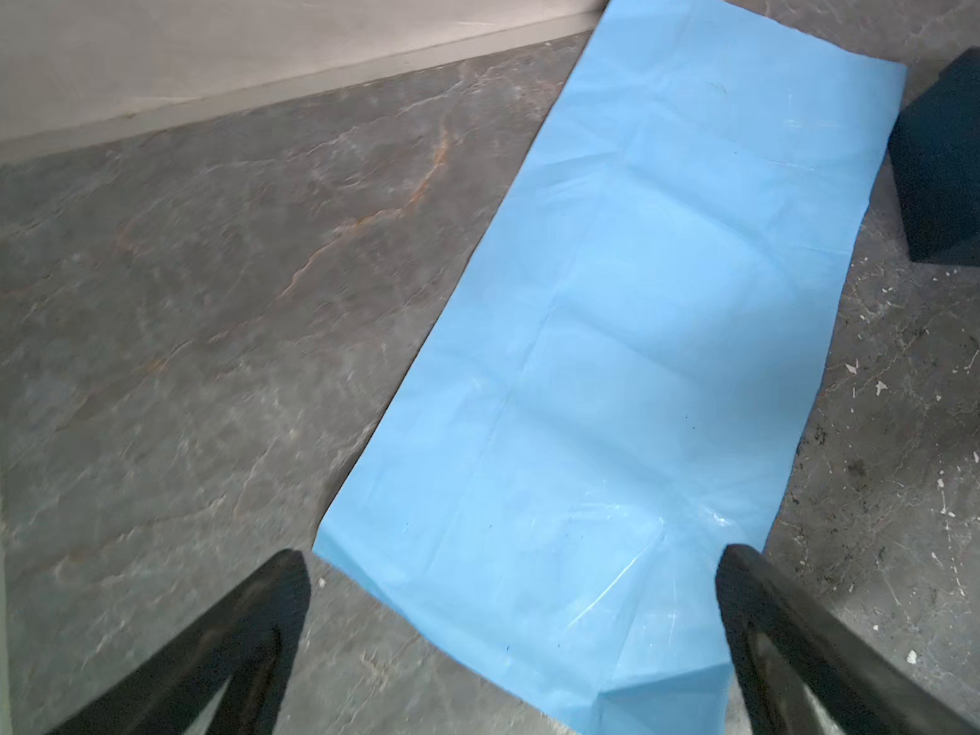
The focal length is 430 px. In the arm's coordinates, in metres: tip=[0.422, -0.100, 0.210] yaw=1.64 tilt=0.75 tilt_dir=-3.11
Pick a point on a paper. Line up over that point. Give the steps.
Paper: pixel (585, 440)
Going straight down, the gripper lands at: (503, 508)
Gap right in the picture ≈ 0.057 m
Gap up in the picture ≈ 0.041 m
Picture right, in the arm's axes = (cos(yaw), sin(yaw)) = (cos(1.64), sin(1.64)) = (-0.069, 0.998)
Picture up, in the arm's axes = (-sin(yaw), cos(yaw)) = (-0.998, -0.069)
Move = gap right × picture right + gap up × picture up = 0.057 × (-0.069, 0.998) + 0.041 × (-0.998, -0.069) = (-0.045, 0.054) m
Goal = tip + move = (0.422, -0.100) + (-0.045, 0.054) = (0.377, -0.046) m
Distance to move = √((-0.045)² + 0.054²) = 0.070 m
Already lined up (within 0.02 m)? 0.070 ≥ 0.02, so no
